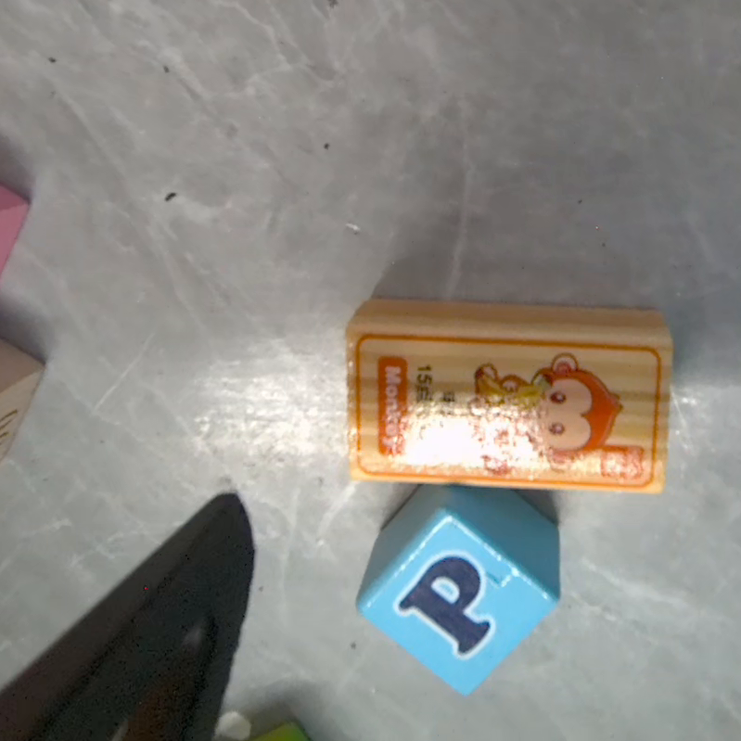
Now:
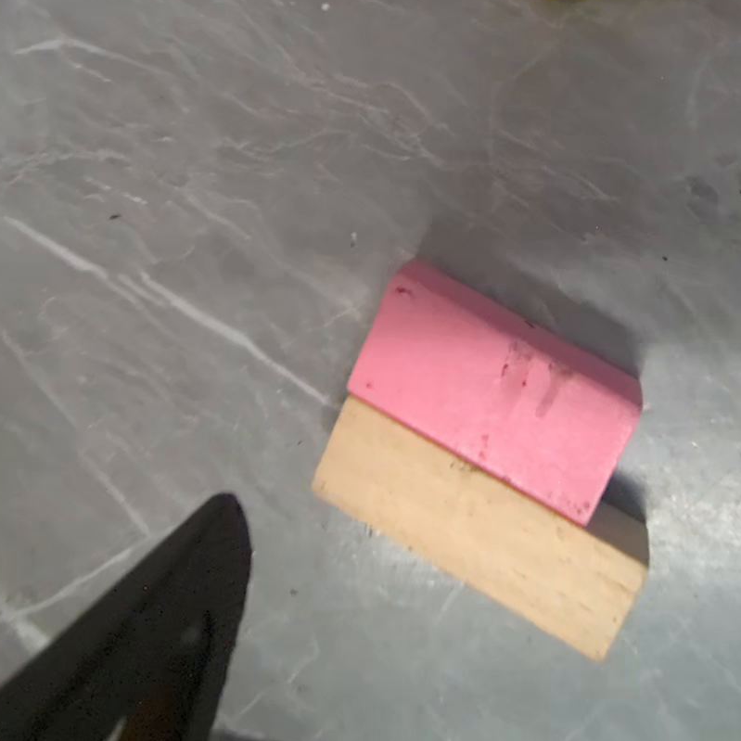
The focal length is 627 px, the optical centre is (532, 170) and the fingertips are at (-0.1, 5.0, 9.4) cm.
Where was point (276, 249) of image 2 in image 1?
out of view
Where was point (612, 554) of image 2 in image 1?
out of view
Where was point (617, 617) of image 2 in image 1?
out of view
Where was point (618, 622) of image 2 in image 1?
out of view
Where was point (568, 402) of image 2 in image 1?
out of view
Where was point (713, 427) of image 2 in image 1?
[114, 258]
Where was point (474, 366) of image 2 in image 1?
out of view
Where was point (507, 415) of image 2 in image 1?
out of view
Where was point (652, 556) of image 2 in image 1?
[37, 395]
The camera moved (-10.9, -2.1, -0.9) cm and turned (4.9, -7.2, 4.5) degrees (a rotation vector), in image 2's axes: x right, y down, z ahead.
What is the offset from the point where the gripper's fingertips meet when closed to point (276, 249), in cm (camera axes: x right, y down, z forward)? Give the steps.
In image 1: out of view, so can't triangulate
Depth by eye ≈ 15.7 cm
Right of the camera ≈ -6.4 cm
Down from the camera ≈ 1.8 cm
From the fingertips = (right, down, depth) - fingertips = (-6.4, 1.8, 15.7) - (-0.1, 5.0, 9.4) = (-6.3, -3.2, 6.3) cm
Would closing now pinch that exact spot? no
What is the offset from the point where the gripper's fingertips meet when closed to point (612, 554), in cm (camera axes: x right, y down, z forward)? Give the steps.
In image 1: out of view, so can't triangulate
Depth by eye ≈ 13.6 cm
Right of the camera ≈ 1.8 cm
Down from the camera ≈ 7.8 cm
From the fingertips = (right, down, depth) - fingertips = (1.8, 7.8, 13.6) - (-0.1, 5.0, 9.4) = (1.9, 2.8, 4.2) cm
Would closing now pinch that exact spot? no
